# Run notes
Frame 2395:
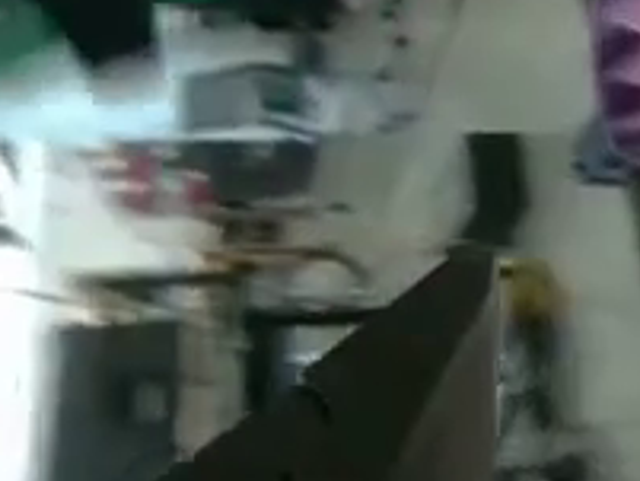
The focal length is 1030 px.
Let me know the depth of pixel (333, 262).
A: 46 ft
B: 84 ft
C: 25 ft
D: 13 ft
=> D
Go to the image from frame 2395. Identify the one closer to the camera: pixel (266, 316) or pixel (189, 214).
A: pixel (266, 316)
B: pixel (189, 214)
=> A
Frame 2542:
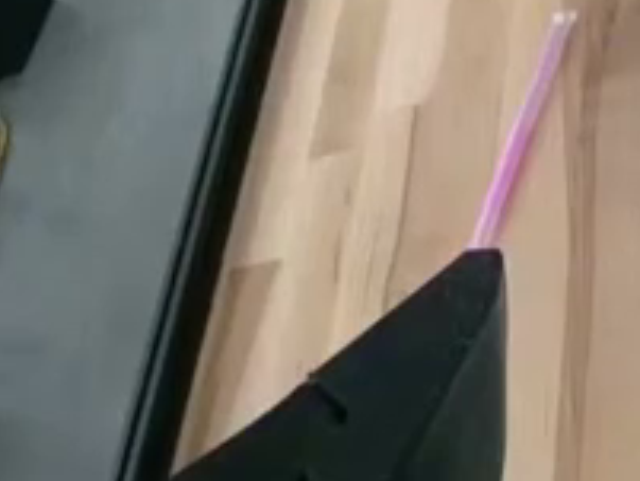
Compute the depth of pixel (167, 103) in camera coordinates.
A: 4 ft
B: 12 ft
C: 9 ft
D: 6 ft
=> C
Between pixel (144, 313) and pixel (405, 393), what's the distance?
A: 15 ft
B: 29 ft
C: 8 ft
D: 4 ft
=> C
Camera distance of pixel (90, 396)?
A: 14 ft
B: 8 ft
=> B
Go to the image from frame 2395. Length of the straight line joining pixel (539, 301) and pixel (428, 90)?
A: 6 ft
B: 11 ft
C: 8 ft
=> A
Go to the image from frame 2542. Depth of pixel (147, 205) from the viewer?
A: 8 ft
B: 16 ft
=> A
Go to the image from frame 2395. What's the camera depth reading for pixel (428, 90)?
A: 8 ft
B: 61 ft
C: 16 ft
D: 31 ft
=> C
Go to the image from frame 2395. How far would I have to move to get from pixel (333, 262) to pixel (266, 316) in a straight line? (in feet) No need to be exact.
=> 1 ft
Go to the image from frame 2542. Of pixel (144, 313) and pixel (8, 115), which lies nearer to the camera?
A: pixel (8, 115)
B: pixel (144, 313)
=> B
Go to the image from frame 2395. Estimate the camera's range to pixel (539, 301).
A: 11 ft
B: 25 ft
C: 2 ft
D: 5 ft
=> A
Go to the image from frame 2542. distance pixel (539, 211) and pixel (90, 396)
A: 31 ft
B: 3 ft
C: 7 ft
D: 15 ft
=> C
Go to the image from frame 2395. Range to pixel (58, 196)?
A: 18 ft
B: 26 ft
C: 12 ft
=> A
